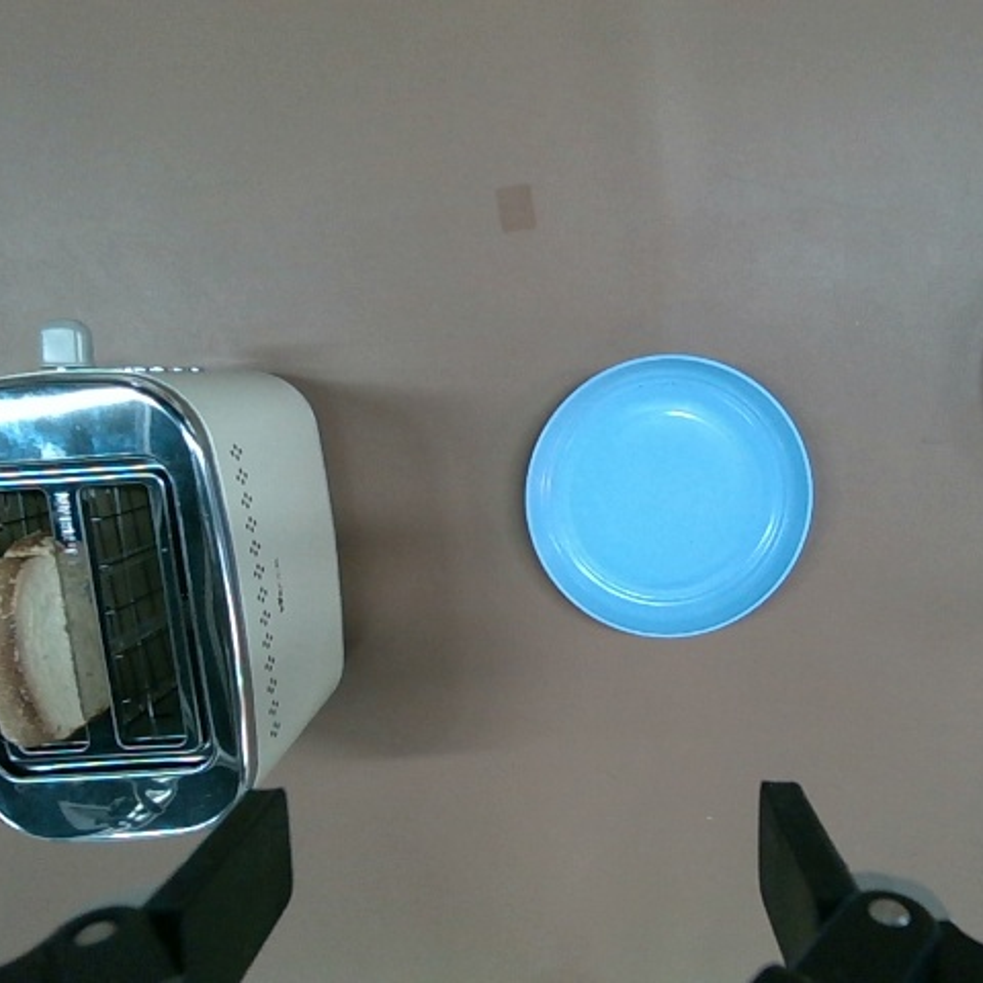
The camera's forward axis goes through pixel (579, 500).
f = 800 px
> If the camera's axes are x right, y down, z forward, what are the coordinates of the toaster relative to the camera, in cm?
[-20.1, -1.0, 39.2]
